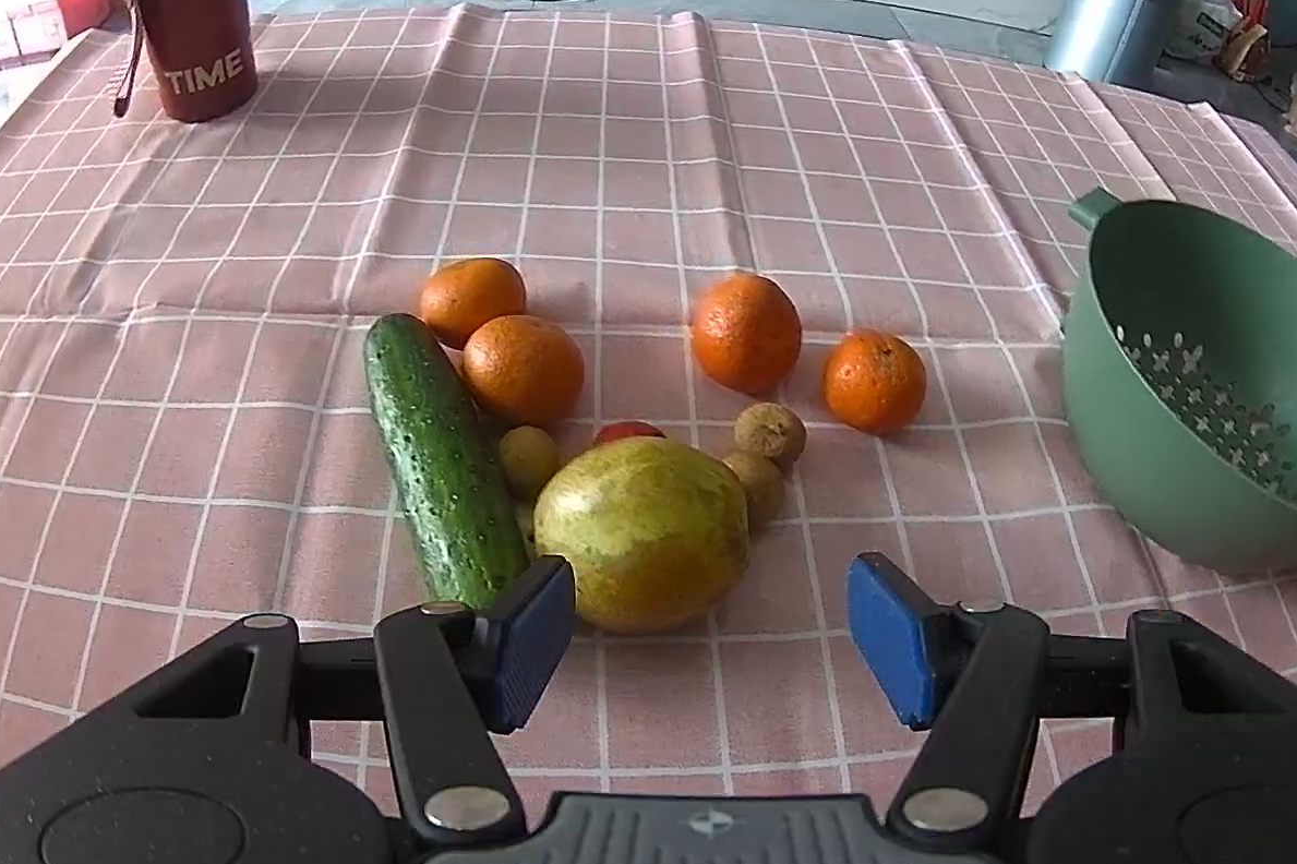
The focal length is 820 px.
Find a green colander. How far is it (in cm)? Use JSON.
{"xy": [1240, 415], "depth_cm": 38.0}
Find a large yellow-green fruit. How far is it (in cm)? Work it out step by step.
Position in the image: (647, 518)
Opposite edges: (593, 449), (703, 613)
Span in the image = sqrt((703 - 593)^2 + (613 - 449)^2) = 197 px
True span ≈ 6.0 cm
Depth = focal length * true span / span in the image = 820 * 6.0 / 197 = 25.0 cm
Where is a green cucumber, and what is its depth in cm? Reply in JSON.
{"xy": [471, 548], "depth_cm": 24.0}
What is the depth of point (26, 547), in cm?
23.7
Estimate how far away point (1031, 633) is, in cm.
9.2
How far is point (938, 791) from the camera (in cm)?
6.3
